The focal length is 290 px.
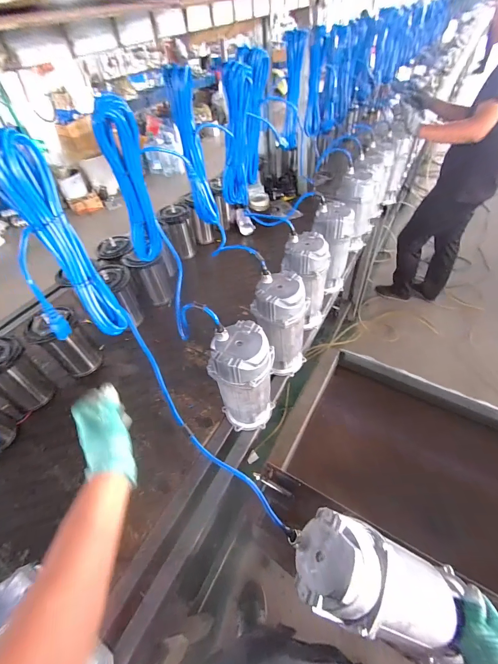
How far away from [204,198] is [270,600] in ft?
4.79

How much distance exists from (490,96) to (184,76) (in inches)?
57.66

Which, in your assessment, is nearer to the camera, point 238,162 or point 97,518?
point 97,518

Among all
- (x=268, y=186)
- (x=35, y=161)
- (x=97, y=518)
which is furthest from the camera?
(x=268, y=186)

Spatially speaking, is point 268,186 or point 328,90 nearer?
point 328,90

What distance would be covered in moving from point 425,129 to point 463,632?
73.00 inches

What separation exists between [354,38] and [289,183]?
0.70m

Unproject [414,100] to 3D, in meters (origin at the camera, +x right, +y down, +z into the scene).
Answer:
(1.005, -1.408, 1.786)

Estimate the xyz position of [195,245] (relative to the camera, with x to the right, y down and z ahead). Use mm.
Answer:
(-260, -425, 1436)

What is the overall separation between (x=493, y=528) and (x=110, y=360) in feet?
4.00

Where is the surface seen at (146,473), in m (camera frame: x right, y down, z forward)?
(-0.257, 0.353, 0.732)

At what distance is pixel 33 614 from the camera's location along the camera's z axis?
1.015 feet

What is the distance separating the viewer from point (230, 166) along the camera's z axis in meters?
0.97

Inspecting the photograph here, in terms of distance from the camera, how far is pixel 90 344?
37.69 inches

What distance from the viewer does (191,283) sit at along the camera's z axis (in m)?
1.41

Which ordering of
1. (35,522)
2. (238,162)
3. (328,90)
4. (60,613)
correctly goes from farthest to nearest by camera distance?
(328,90), (238,162), (35,522), (60,613)

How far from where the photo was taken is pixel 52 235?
489mm

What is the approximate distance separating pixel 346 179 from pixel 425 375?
1492mm

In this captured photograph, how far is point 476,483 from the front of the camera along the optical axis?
0.81 m

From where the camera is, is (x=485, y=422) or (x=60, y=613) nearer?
(x=60, y=613)

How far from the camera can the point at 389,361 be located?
217.4 centimetres

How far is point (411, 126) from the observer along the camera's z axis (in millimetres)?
1362

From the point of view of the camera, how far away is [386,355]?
7.142 ft
